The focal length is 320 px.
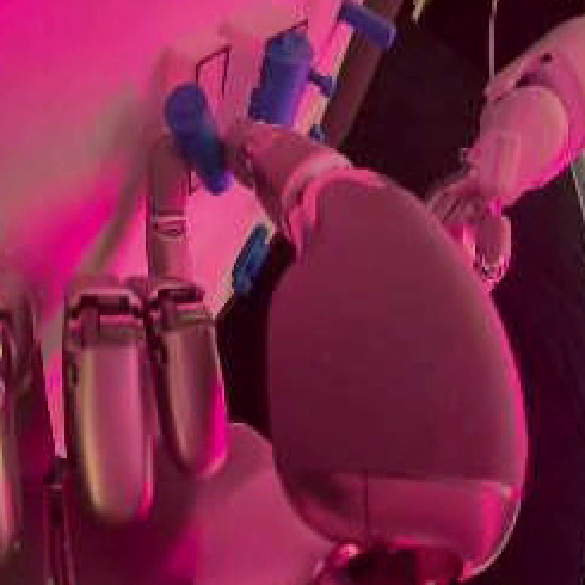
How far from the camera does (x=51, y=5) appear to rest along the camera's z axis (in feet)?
0.15

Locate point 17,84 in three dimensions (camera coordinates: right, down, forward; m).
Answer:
(-0.064, -0.039, 0.050)

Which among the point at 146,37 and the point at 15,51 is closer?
the point at 15,51

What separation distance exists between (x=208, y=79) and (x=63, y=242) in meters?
0.07

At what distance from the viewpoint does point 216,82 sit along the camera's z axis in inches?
4.18

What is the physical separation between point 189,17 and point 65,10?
50 mm

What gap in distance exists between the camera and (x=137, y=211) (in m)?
0.12

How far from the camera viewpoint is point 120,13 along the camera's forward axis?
2.61 inches

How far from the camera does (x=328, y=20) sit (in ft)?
0.66

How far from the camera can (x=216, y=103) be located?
11.5 cm

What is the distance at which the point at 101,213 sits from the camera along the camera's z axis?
4.11 inches

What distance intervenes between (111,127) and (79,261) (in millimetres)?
46

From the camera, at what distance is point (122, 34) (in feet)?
0.23

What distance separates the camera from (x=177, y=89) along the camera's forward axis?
9.5 cm

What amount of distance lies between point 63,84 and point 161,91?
0.04 metres

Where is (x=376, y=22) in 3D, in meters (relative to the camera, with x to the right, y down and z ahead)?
(0.067, -0.152, 0.198)

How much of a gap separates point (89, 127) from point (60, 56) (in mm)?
23

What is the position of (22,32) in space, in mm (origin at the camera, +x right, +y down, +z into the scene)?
(-59, -46, 44)

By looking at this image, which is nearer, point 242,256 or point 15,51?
point 15,51

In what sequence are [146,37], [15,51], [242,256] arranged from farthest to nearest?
[242,256], [146,37], [15,51]

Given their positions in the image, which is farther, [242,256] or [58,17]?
[242,256]

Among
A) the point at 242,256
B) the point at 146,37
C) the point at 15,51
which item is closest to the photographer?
the point at 15,51
